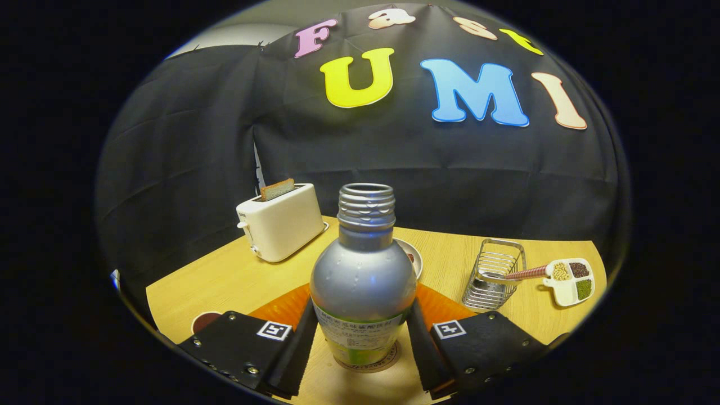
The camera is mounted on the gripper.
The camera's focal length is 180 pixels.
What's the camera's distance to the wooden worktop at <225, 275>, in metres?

0.354 m.

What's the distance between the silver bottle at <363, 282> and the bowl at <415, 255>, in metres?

0.312 m.

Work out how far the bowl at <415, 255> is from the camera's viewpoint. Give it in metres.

0.369 m.

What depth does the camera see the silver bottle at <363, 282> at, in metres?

0.085 m.

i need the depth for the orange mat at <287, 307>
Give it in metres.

0.097 m.

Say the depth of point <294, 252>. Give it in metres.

0.454 m.

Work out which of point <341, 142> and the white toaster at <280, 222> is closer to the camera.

The white toaster at <280, 222>.

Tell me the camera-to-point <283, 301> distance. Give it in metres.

0.104 m.

